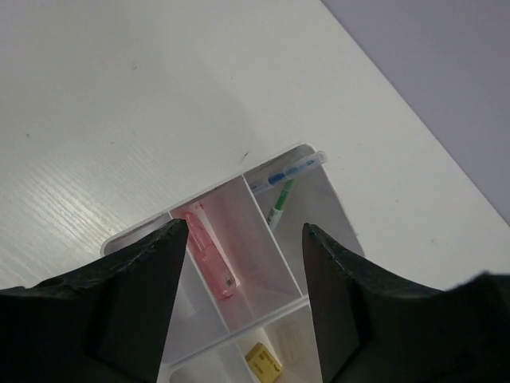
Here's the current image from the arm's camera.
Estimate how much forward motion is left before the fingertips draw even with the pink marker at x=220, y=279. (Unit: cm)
4.3 cm from the fingertips.
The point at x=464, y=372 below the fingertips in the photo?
Yes.
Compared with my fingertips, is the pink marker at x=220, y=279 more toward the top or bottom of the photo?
The pink marker at x=220, y=279 is nearer the bottom of the photo than the fingertips.
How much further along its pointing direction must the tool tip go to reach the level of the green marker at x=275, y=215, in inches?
Roughly 2.4 in ahead of the tips.
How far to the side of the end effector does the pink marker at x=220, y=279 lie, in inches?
Probably 1.1 in to the left.
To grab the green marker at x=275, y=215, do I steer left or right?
Pretty sure it's right.
